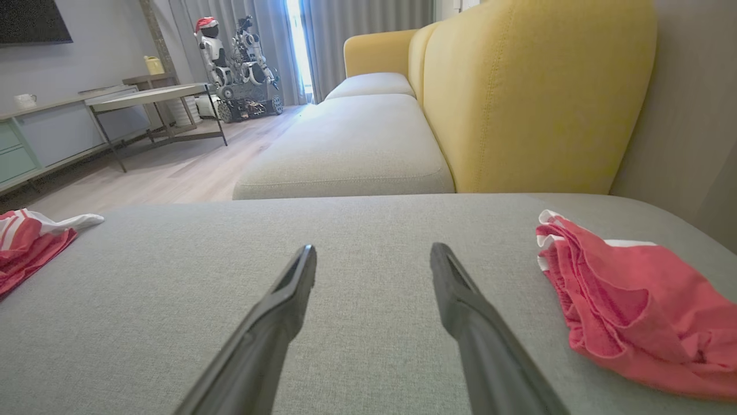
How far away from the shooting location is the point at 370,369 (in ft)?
0.74

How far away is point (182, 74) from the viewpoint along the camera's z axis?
321.0cm

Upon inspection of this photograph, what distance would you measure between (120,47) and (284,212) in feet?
11.22

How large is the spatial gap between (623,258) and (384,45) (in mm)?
2799

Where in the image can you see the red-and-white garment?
(28,241)

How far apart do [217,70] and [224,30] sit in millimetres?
526

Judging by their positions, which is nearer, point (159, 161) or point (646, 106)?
point (646, 106)

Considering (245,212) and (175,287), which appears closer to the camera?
(175,287)

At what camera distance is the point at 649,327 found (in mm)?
180

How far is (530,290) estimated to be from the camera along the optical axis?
27.8 centimetres

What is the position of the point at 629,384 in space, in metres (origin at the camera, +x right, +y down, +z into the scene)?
(0.191, 0.113, 0.199)

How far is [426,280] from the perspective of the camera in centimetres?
29.7

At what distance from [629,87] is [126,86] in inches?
131.56

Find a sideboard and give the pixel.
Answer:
(34, 139)

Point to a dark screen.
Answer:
(34,21)

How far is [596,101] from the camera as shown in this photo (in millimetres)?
485

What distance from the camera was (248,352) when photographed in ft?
0.21

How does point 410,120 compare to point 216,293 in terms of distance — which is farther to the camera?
point 410,120

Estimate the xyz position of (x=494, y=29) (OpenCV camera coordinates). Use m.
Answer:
(0.221, -0.355, 0.487)

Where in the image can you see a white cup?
(25, 101)

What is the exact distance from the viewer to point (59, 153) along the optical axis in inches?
69.88
